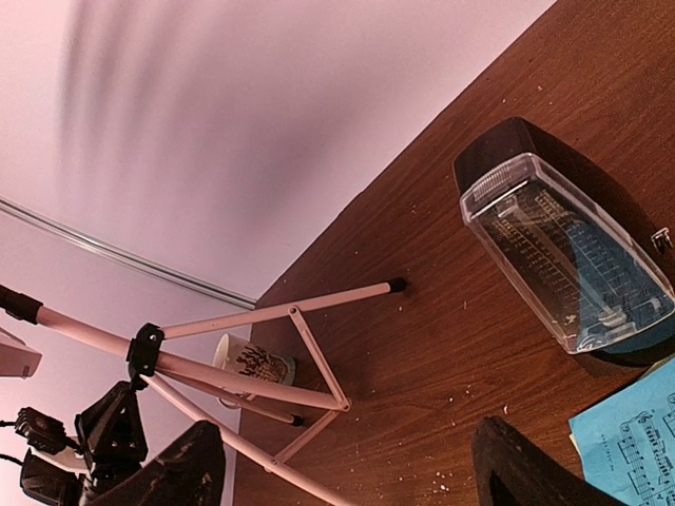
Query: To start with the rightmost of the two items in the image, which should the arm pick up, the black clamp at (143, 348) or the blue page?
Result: The blue page.
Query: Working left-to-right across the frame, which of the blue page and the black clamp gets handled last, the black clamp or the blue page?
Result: The blue page.
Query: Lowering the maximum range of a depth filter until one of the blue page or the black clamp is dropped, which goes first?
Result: The black clamp.
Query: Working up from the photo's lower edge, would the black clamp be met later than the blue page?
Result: Yes.
